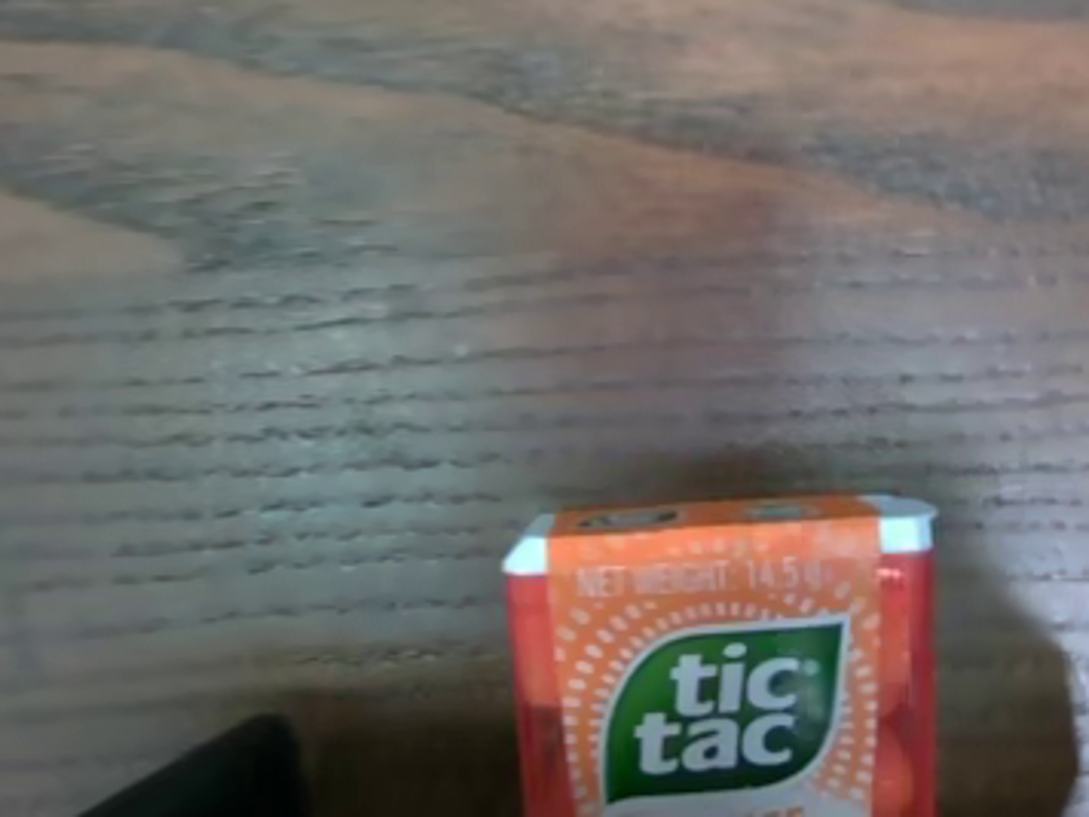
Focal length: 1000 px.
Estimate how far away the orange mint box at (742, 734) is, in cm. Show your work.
Actual span ≈ 3.6 cm
Opposite edges: (521, 738), (930, 732)
Span in the image = √((930 − 521)² + (738 − 732)²) = 409 px
Distance = focal length × actual span / span in the image = 1000 × 3.6 / 409 = 8.8 cm
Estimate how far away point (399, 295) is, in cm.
9.7
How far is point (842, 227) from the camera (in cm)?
9.9
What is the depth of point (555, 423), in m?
0.098
